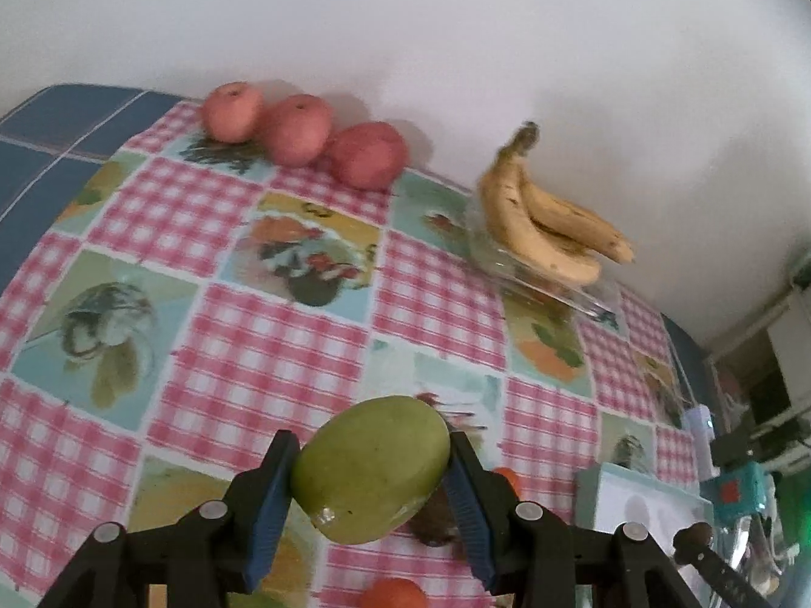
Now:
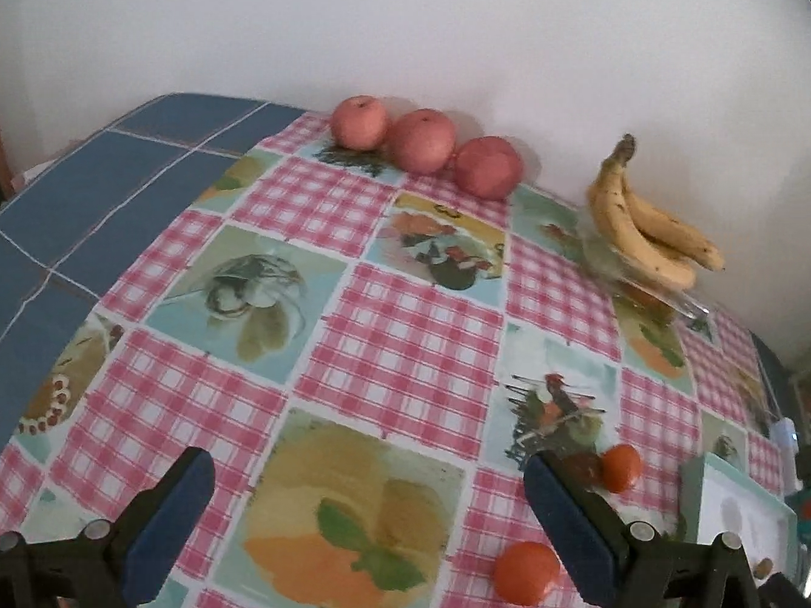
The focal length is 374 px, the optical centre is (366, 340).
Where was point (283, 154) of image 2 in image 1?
[148, 155]
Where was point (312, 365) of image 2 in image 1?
[162, 408]
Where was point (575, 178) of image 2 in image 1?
[470, 161]
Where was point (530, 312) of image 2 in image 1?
[400, 325]
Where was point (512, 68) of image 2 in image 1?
[405, 46]
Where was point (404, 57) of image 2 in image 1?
[287, 37]
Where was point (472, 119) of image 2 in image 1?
[357, 100]
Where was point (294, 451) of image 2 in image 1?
[153, 500]
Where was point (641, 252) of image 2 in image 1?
[535, 250]
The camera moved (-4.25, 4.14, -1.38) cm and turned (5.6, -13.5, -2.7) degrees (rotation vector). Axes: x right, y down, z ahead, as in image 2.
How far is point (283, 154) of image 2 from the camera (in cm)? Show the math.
In image 1: (148, 155)
Lens distortion: too large to triangulate
Depth ≈ 36.4 cm
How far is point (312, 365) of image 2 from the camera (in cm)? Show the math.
In image 1: (162, 408)
Lens distortion: too large to triangulate
Depth ≈ 23.5 cm
